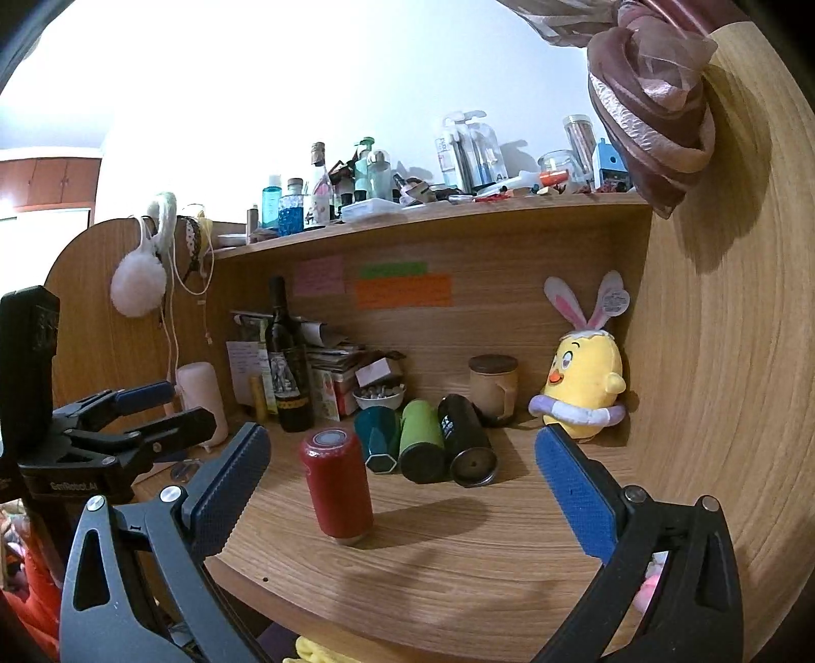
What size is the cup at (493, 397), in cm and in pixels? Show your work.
True span ≈ 13.0 cm
Edge pixels: (493, 354), (493, 426)
Apparent span = 426 − 354 = 72 px
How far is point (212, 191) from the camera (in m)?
0.816
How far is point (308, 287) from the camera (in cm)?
72.7
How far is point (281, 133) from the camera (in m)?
0.689
